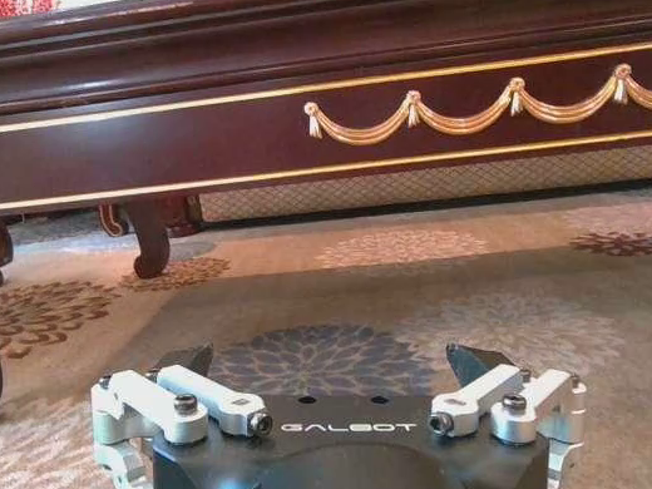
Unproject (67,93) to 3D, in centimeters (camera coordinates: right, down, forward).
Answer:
(-29.4, -17.2, 54.2)

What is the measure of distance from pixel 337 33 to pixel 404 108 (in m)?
0.108

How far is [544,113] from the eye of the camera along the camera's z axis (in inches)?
21.60

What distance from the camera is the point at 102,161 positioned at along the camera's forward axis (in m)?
0.567

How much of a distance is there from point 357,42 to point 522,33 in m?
0.174

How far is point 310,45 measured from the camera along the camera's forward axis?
0.526 meters

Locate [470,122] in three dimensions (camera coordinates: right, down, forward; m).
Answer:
(0.161, -0.137, 0.553)

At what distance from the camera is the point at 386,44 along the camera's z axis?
1.727ft

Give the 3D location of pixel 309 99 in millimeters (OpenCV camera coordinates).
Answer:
(-19, -160, 541)

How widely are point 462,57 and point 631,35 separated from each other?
6.90 inches

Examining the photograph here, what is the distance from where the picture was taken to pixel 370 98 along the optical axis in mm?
543

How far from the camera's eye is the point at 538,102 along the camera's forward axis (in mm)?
545

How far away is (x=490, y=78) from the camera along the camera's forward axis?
0.538 meters

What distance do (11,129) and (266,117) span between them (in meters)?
0.300

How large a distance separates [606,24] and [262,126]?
0.378m

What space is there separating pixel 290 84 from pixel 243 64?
2.17 inches

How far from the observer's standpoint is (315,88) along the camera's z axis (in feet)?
1.766

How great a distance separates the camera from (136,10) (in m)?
0.500
